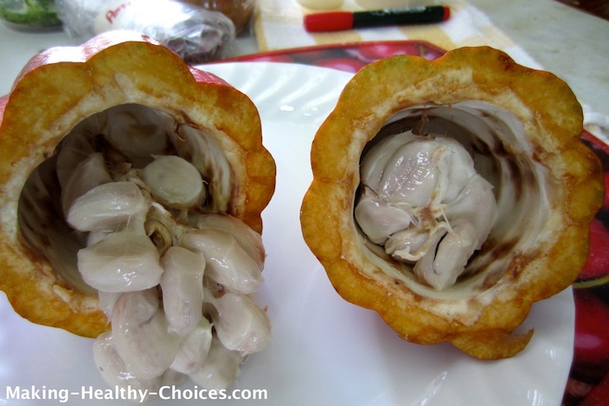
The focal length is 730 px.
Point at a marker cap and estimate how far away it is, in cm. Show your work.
Location: (329, 22)
Edge pixels: (304, 22), (352, 20)
Span in pixels = √((352 - 304)² + (22 - 20)²) = 48 px
True span ≈ 4.6 cm
Distance = focal length · true span / span in pixels = 730 · 4.6 / 48 = 70.0 cm
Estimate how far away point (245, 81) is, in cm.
56.7
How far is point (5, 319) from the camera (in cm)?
44.4
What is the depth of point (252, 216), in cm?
44.1
